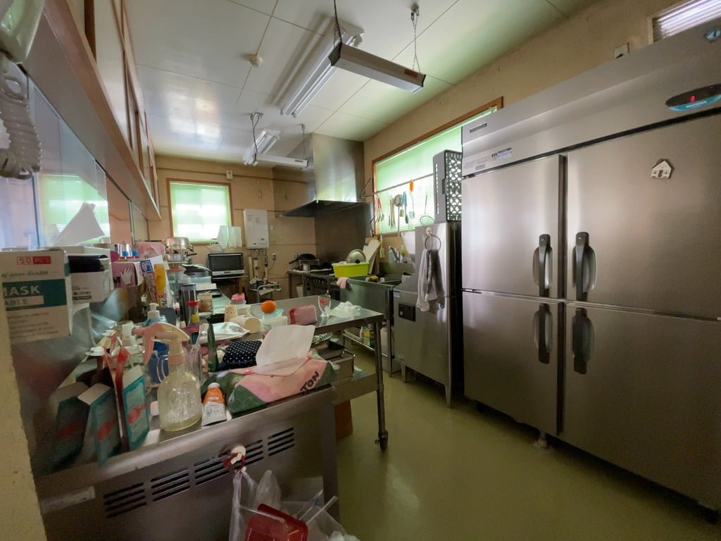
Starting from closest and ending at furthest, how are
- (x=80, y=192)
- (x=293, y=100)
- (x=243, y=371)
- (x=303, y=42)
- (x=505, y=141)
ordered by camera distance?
(x=243, y=371), (x=80, y=192), (x=505, y=141), (x=303, y=42), (x=293, y=100)

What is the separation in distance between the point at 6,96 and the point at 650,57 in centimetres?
204

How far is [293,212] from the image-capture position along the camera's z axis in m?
4.40

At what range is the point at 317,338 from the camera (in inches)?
56.4

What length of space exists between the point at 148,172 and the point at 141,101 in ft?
1.89

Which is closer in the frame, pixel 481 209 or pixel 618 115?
pixel 618 115

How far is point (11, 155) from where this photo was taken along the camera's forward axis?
404 millimetres

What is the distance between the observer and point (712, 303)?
109 cm

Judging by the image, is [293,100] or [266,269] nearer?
[293,100]

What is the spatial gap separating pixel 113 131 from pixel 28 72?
38 cm

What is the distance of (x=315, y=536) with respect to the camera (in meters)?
0.73

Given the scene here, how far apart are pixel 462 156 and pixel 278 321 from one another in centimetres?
173

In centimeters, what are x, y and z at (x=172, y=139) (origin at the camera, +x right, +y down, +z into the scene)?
(-244, -171, 354)

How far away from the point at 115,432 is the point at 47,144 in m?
0.95

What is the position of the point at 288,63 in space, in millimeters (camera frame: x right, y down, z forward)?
(-605, -1740, 2285)

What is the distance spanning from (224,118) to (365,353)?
10.5 feet

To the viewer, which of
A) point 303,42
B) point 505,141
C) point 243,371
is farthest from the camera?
point 303,42

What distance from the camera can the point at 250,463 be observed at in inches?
29.5

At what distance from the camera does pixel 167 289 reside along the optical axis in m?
1.37

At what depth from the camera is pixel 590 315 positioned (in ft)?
4.65

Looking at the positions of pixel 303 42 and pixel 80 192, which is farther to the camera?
pixel 303 42

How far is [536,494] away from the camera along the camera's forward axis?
1364mm

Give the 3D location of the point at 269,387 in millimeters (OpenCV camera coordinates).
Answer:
(-246, 316, 734)
